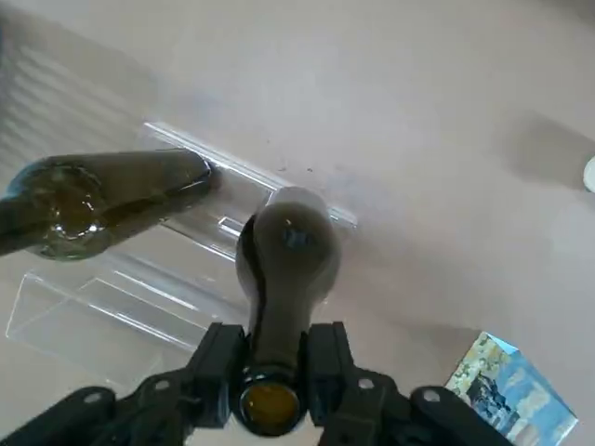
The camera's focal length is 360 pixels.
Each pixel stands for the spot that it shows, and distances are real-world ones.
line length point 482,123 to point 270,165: 266 millimeters
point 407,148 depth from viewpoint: 446 millimeters
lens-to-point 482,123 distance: 436 millimeters
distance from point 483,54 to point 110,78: 455 millimeters
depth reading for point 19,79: 450 millimeters
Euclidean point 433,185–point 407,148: 58 millimeters
